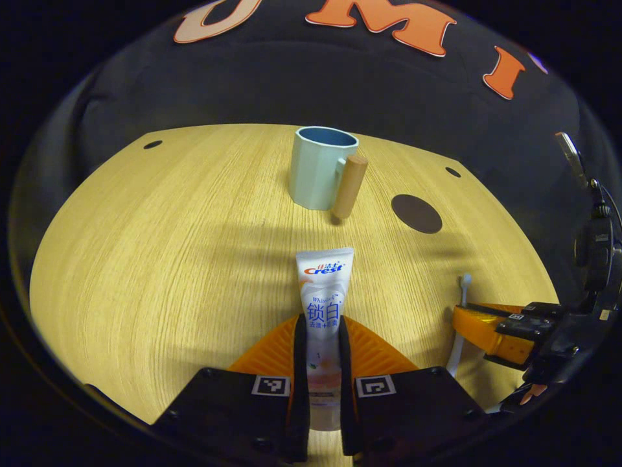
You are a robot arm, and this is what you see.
Query: Is the point at (254, 170) or is the white toothpaste tube @ (322, 305) the farther one from the camera? Tell me briefly.
Result: It would be the point at (254, 170).
Query: For this image, determine the depth of the pale blue cup @ (321, 167). Tell me briefly.
Result: That's 23.7 cm.
Query: what is distance of the toothbrush @ (456, 353) to the camera
Tell me briefly.
Result: It's 15.5 cm away.
Query: How far off is the point at (302, 219) from whoever took this picture? Tell me briefly.
Result: About 27.4 cm.
Query: How far apart are the point at (402, 299) and the white toothpaste tube @ (322, 305) in real space, point to point? Tell me briefly.
Result: I'd say 12.5 cm.
Query: I need the depth offset of the point at (243, 142) relative to the point at (201, 213), please. Tell me briefly.
Result: The point at (243, 142) is 16.5 cm farther back.
Query: Determine whether the point at (249, 167) or the point at (232, 227) is closer to the camera. Tell me briefly.
Result: The point at (232, 227) is closest.
